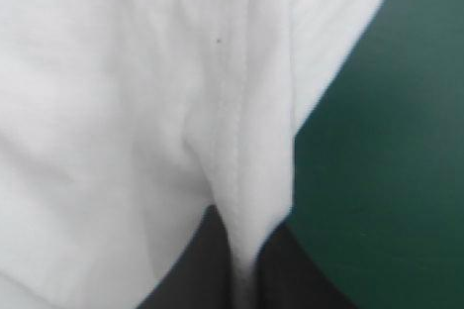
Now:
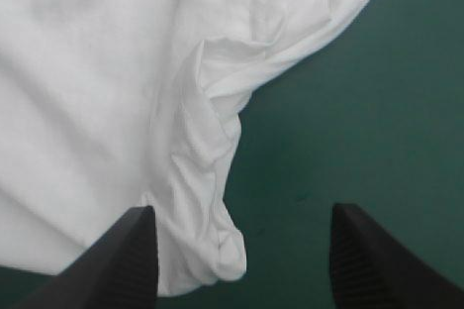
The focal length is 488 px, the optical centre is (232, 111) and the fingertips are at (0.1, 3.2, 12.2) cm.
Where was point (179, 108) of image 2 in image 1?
[156, 95]
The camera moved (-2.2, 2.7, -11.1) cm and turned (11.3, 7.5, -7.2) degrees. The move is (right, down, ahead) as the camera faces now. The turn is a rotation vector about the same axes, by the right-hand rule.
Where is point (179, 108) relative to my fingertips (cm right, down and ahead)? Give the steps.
Match in image 1: (156, 95)
Lens distortion: small
Without the rotation = (156, 95) rotated by (-11.3, -7.5, 7.2) degrees = (84, 179)
Parallax in x = 84 - 179 = -95 px
Pixels from centre = 84 - 232 = -148 px
Depth = (focal length * move right - pixels from centre * move ahead) / parallax = (488 * (-2.2) - (-148) * (-11.1)) / (-95) = (-1073.6 - 1642.8) / (-95) = -2716.4 / (-95) = 28.6 cm
Right of the camera = (x - centre x) * depth / focal length = (179 - 232) * 28.6 / 488 = -3.1 cm
Down from the camera = (y - centre y) * depth / focal length = (108 - 111) * 28.6 / 488 = -0.2 cm
Offset = (right, down, depth) - fingertips = (-3.1, -0.2, 28.6) - (0.1, 3.2, 12.2) = (-3.2, -3.4, 16.4) cm
Would the fingertips close on that exact spot? no
